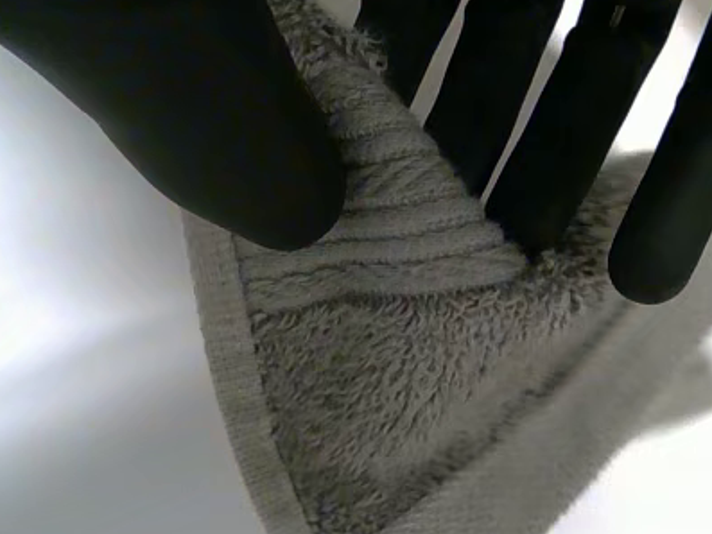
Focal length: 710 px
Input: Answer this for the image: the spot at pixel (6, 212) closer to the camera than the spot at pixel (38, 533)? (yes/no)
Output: no
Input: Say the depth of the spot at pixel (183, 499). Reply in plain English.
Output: Its depth is about 23.7 centimetres.
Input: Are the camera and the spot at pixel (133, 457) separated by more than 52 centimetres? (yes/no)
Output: no
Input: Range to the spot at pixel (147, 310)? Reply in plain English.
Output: 25.8 centimetres from the camera.
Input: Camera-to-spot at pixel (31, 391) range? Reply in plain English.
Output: 23.5 centimetres.
